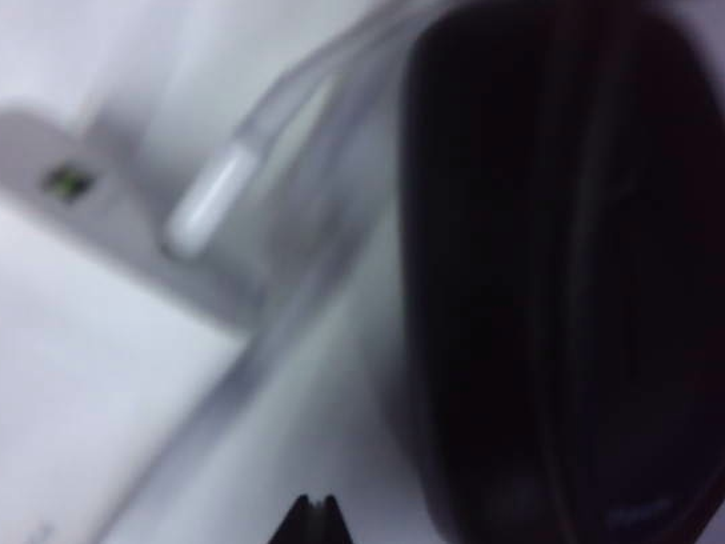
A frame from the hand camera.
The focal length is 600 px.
Input: Check: the point at (161,108) nearer than 20 cm to camera? Return a boolean.
Output: true
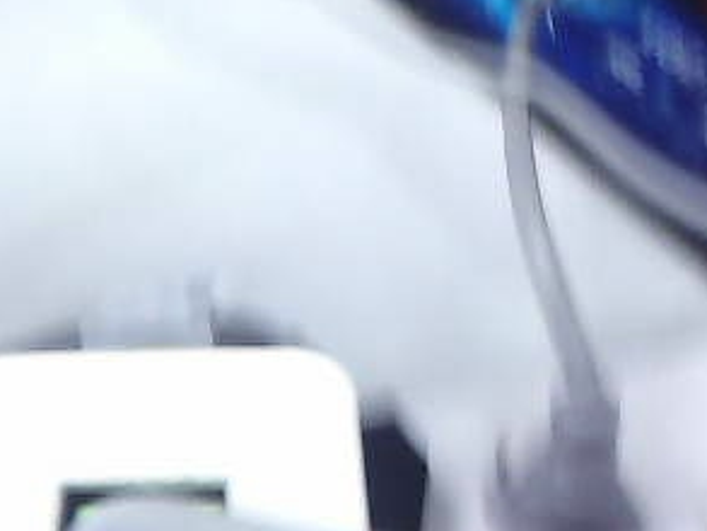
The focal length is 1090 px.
Input: Check: the point at (534,372) nearer than 15 cm to camera? Return a boolean.
Output: false
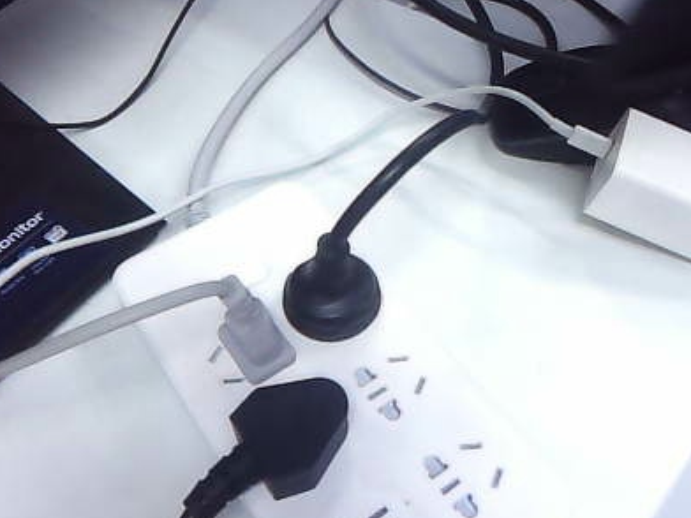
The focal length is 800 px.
Input: Check: the point at (203,344) nearer than 15 cm to camera? Return a boolean.
Output: false
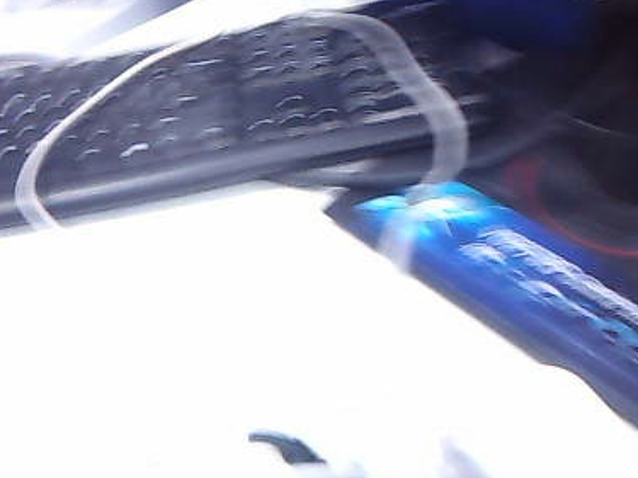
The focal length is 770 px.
Input: Check: the point at (92,87) nearer than 20 cm to camera? Return a boolean.
Output: false
